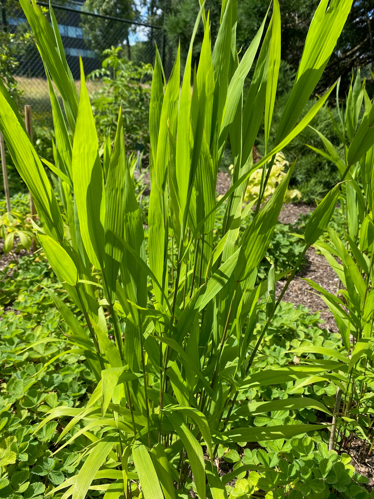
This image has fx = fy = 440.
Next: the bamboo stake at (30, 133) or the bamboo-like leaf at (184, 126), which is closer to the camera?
the bamboo-like leaf
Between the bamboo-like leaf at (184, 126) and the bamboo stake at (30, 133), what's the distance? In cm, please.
approx. 108.7 centimetres
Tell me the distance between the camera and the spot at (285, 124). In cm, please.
approx. 53.0 centimetres
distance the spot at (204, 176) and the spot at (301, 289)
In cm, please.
approx. 118.8 centimetres
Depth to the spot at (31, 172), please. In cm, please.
approx. 54.8 centimetres
